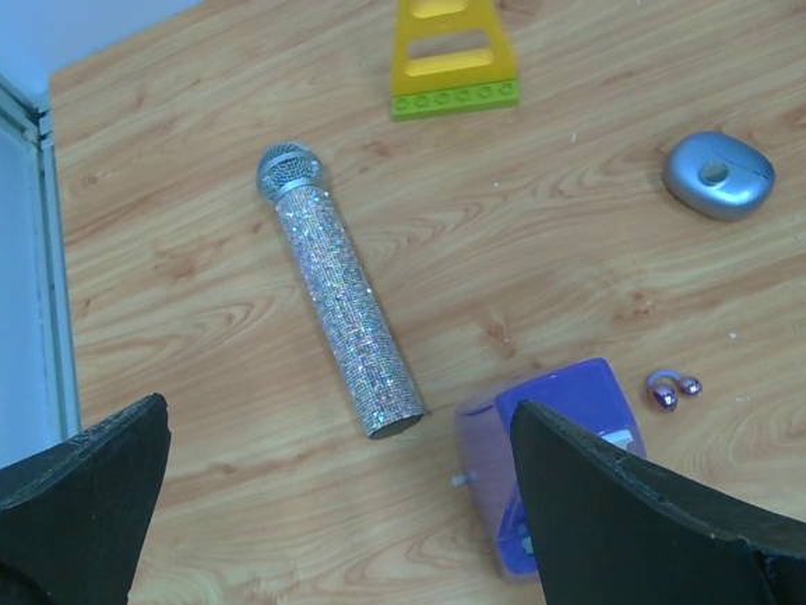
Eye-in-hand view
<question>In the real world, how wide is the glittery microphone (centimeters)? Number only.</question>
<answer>3.8</answer>
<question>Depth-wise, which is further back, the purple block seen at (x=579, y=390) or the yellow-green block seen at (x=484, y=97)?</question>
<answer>yellow-green block</answer>
